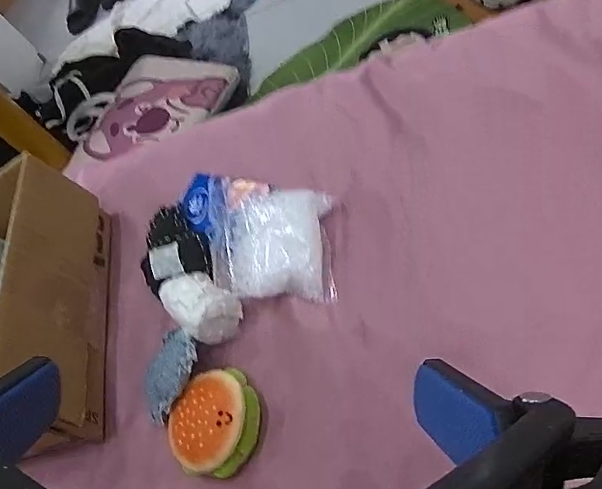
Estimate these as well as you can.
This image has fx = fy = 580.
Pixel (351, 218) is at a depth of 34.3 cm.
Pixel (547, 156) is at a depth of 29.6 cm.
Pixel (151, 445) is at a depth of 32.3 cm.
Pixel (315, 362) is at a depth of 30.7 cm.
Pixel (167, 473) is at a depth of 30.7 cm.
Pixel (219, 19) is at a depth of 132.3 cm.
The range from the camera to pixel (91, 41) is 156.0 cm.
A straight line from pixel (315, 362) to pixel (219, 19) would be 120.2 cm long.
